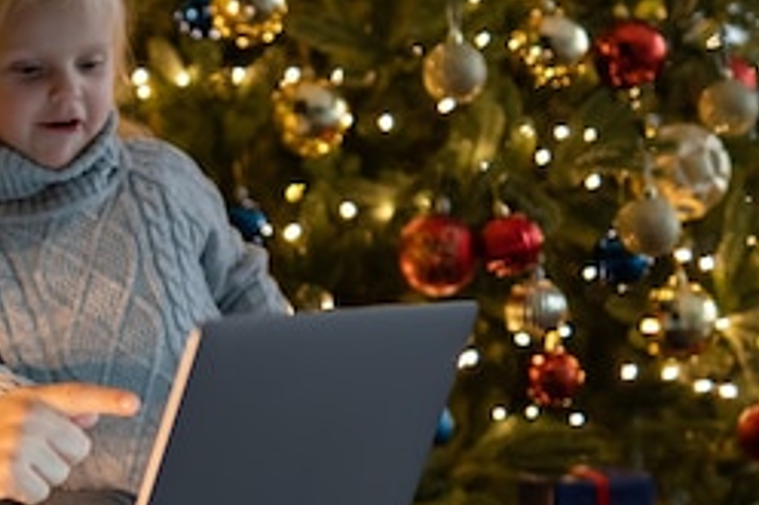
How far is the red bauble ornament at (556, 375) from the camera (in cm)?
358.4
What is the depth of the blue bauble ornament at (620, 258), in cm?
361.3
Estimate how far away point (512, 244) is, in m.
3.477
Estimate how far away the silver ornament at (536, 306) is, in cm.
352.4
